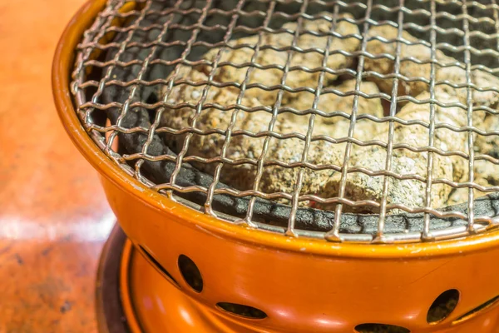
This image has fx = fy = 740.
Q1. Which item takes up more length in the real world, the ventilation hole located at (x=242, y=310) or the ash-covered charcoal located at (x=256, y=145)?
A1. In real life, the ash-covered charcoal.

Q2. Can you tell how far the ash-covered charcoal located at (x=256, y=145) is from the camera?
A2. Looks like 314 mm.

Q3. How far would I have to move to get from the ash-covered charcoal located at (x=256, y=145) to the ventilation hole located at (x=242, y=310) in a straight line?
A3. Straight line: 75 mm.

